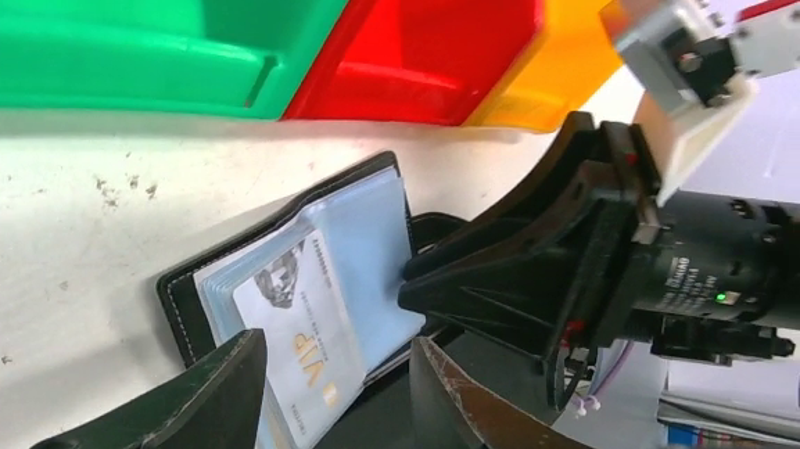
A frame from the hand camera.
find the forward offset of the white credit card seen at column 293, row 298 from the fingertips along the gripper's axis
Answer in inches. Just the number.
2.5

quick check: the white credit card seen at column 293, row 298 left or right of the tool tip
left

